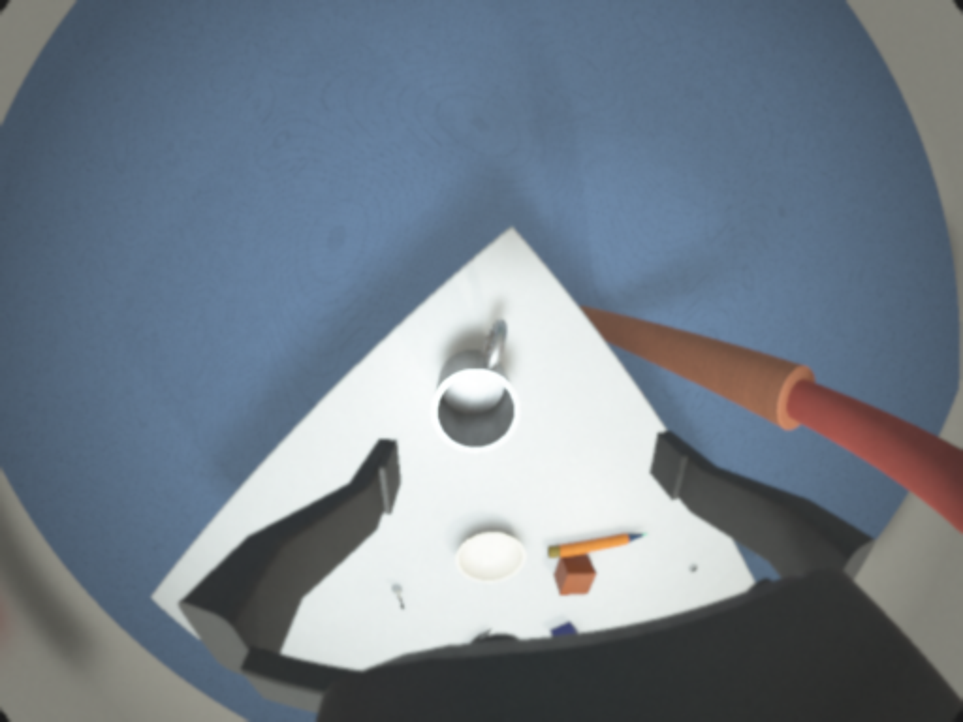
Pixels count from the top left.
Horizontal alignment with the block at x=574, y=574 requires moving which way, left or right? Answer: right
From the tips of the fingers, how far is it to the marker at x=591, y=544 (centimetres)? A rough figure will do. Answer: 35 cm
Relative to where the hand is now, is the mug at x=476, y=397 left or right? Answer: left
Which side of the fingers is point x=343, y=422 on, and how far over (centimetres)? A rough figure will do. Answer: left by 15 cm
how far ahead along the gripper direction is the bowl at x=489, y=557
Measure in centimetres. A rough figure will do. Answer: 22 cm
lateral delta fingertips to point x=405, y=540
Measure in centimetres. A rough figure will do. Answer: left by 10 cm
Check whether point x=429, y=519 sits less than 20 cm away from the jaw tips. (Y/N) Answer: N
